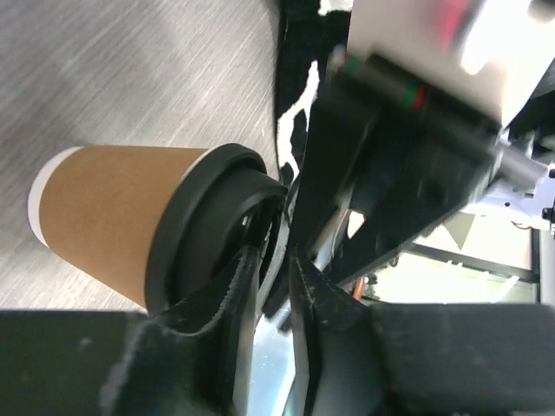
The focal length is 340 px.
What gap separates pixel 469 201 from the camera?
103 millimetres

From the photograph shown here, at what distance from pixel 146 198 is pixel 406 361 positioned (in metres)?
0.12

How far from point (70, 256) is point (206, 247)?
7.5 centimetres

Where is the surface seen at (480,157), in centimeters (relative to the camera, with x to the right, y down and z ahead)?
(6.0, -1.6, 10.1)

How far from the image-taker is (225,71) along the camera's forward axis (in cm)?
29.3

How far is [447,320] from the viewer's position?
0.03 m

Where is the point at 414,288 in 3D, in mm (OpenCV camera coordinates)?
(1715, 984, 4259)

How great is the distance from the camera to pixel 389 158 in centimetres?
13.1

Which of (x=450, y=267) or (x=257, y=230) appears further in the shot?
(x=450, y=267)

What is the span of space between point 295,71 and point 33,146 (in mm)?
288

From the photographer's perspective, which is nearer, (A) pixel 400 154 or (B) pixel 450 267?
(A) pixel 400 154

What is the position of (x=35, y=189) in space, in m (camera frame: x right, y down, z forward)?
(-0.115, -0.010, 0.160)

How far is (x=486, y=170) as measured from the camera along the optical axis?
0.10 m

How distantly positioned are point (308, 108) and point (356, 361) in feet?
1.30

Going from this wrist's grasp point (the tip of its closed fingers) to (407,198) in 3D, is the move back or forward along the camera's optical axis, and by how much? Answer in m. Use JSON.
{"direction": "back", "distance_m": 0.034}

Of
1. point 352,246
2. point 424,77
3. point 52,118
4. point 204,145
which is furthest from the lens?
point 204,145

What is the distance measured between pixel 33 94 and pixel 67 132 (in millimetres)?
23

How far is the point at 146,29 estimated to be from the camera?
20.4 centimetres

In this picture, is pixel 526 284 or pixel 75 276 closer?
pixel 75 276

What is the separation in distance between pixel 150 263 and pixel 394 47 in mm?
111

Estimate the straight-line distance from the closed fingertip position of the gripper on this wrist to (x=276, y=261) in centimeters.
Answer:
1.7

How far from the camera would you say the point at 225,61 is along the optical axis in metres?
0.29

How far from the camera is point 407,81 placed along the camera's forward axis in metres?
0.11

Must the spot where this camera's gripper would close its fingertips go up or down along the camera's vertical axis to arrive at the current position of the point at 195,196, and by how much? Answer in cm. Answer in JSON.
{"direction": "up", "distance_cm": 2.3}

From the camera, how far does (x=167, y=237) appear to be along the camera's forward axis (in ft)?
0.40

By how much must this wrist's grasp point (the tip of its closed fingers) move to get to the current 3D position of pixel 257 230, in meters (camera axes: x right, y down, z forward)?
(-0.006, -0.009, 0.002)

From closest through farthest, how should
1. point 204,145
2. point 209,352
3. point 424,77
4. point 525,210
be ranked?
point 209,352
point 424,77
point 204,145
point 525,210
